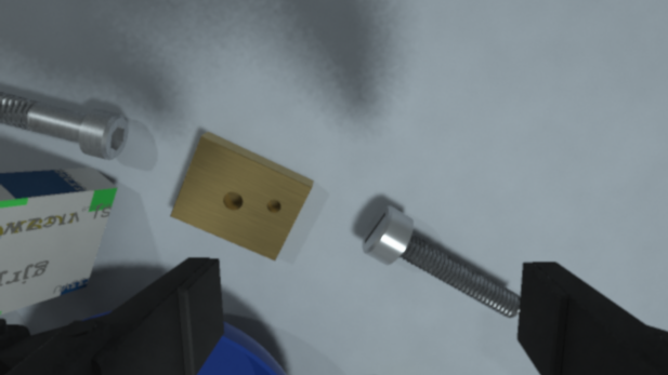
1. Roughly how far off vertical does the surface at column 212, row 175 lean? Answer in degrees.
90°.
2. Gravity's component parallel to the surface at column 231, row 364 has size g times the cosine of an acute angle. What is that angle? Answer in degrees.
90°.
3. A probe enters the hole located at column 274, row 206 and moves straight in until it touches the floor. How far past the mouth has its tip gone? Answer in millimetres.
9 millimetres.
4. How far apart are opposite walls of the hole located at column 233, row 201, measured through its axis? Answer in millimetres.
11 millimetres.
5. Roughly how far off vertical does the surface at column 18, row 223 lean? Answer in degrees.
28°.
